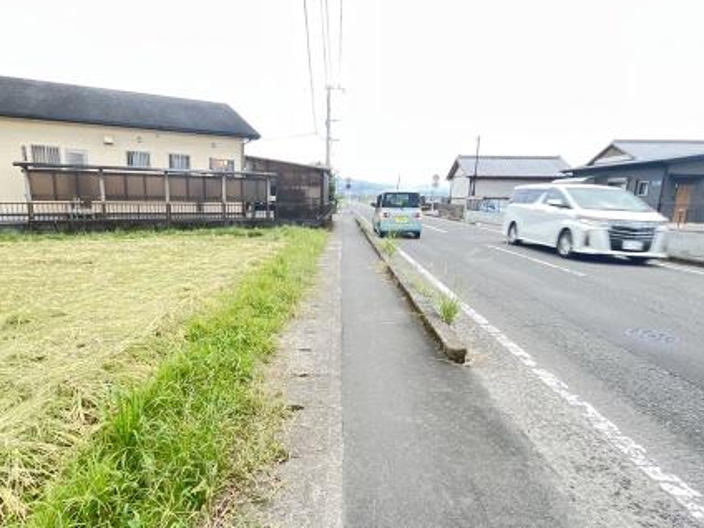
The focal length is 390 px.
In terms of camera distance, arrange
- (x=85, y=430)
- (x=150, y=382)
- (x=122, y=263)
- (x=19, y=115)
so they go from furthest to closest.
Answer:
(x=19, y=115), (x=122, y=263), (x=150, y=382), (x=85, y=430)

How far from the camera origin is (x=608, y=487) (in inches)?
88.7

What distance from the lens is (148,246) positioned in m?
10.1

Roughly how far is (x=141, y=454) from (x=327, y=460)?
104 cm

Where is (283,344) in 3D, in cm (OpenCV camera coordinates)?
(-75, 85, 405)

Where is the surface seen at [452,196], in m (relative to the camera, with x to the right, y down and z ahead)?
(12.39, -8.50, 52.63)

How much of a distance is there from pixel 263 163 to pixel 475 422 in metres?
18.2

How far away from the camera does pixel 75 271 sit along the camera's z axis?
21.7 ft

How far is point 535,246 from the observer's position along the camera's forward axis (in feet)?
44.8

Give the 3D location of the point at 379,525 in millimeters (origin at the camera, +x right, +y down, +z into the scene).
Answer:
(117, 1249, 1863)

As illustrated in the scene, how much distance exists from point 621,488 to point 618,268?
28.9 ft

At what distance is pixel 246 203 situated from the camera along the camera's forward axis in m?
16.0

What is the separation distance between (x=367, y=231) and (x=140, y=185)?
9.05 meters

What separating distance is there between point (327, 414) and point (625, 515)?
1686mm

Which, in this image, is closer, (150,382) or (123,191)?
(150,382)

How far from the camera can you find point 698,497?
2222 mm

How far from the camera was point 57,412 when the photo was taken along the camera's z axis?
237 centimetres

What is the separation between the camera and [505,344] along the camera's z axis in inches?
174

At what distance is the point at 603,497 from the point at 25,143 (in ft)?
61.8

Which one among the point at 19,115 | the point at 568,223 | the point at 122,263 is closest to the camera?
the point at 122,263

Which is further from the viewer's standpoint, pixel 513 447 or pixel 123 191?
pixel 123 191

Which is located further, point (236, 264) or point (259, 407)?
point (236, 264)

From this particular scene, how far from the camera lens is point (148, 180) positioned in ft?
45.4
